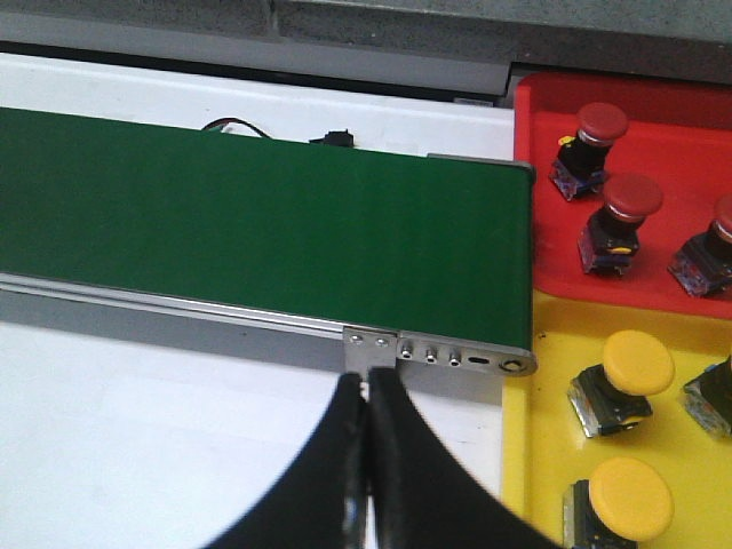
Keeping the gripper fixed, to line up with it the yellow button near <631, 500> would have to be pushed in this view to the left.
Going from the yellow tray near <547, 451> to the red button near <603, 120> in camera left/right, up/down and forward/back terms: 63 mm to the right, 222 mm up and 68 mm forward.
In image terms, the vertical direction the yellow button near <631, 500> must move to reach the red button near <603, 120> is up.
The depth of the yellow button near <631, 500> relative to the red button near <603, 120>, from the camera's perspective: closer.
